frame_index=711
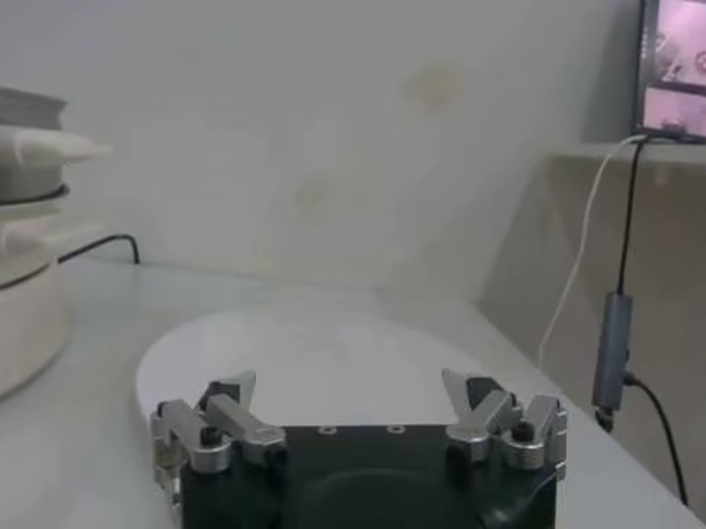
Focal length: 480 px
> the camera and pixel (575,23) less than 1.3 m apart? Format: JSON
{"value": true}
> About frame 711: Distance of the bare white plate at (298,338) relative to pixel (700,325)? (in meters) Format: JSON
{"value_m": 0.571}
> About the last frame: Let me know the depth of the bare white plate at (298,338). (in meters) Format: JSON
{"value_m": 0.506}
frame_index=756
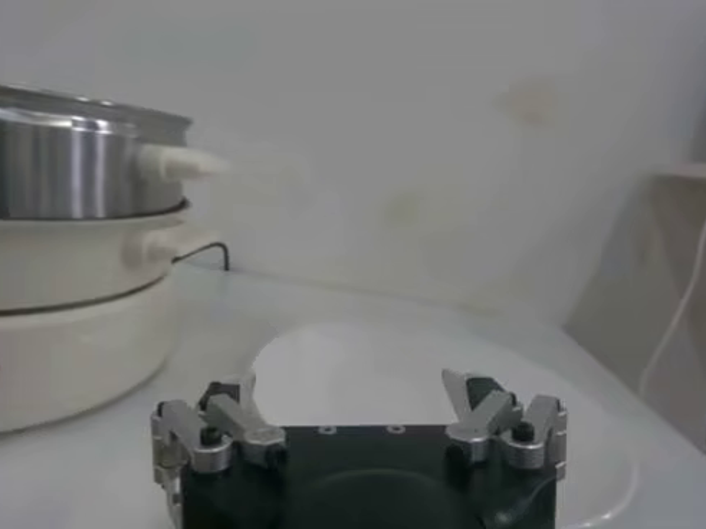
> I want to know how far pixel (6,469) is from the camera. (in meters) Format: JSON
{"value_m": 0.275}
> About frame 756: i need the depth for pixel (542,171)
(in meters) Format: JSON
{"value_m": 0.721}
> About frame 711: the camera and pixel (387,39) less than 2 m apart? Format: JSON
{"value": true}
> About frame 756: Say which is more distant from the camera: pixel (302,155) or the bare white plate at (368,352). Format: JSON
{"value": "pixel (302,155)"}
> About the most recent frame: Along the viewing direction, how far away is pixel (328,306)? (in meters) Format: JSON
{"value_m": 0.663}
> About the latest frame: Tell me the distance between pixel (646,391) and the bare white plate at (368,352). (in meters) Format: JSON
{"value_m": 0.523}
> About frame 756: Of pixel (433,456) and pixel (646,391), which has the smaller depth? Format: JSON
{"value": "pixel (433,456)"}
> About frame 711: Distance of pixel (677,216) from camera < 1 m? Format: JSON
{"value": true}
